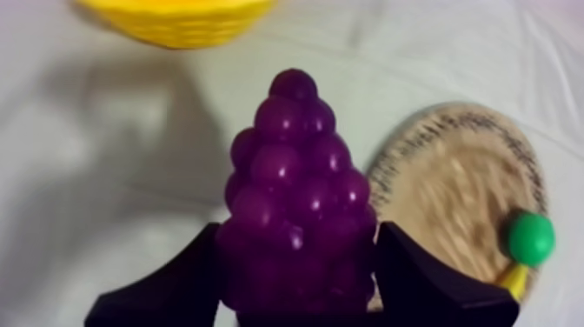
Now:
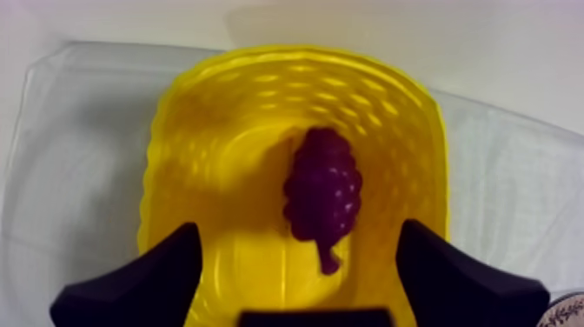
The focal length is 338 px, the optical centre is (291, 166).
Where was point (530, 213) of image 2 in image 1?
[433, 13]
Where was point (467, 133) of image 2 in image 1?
out of view
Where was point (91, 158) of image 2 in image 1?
out of view
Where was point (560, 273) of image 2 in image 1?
[468, 81]
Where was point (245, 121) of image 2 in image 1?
out of view
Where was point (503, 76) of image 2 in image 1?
out of view
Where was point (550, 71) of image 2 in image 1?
out of view
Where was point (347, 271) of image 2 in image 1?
out of view
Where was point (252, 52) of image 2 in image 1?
out of view
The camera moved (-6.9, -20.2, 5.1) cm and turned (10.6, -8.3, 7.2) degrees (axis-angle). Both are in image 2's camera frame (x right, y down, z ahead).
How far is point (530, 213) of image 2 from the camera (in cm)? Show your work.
In image 1: (433, 13)
Lens distortion: too large to triangulate
Depth by eye ~ 31.5 cm
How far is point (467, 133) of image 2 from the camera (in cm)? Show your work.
In image 1: out of view, so can't triangulate
Depth by eye ~ 33.0 cm
